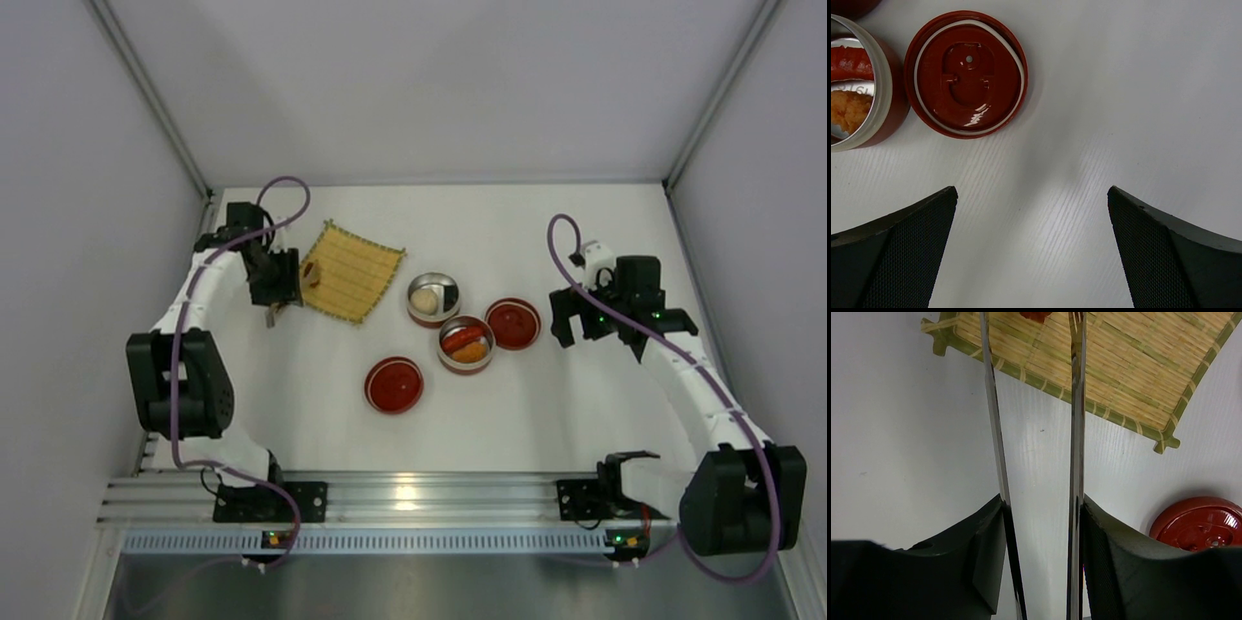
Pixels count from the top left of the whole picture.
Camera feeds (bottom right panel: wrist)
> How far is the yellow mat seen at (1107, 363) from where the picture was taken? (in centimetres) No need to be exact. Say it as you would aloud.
Twenty centimetres.
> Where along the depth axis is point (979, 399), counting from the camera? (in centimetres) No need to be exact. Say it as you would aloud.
Twenty-one centimetres.
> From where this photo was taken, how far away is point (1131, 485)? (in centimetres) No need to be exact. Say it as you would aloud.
Twenty-seven centimetres.
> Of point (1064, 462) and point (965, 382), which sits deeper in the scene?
Point (1064, 462).
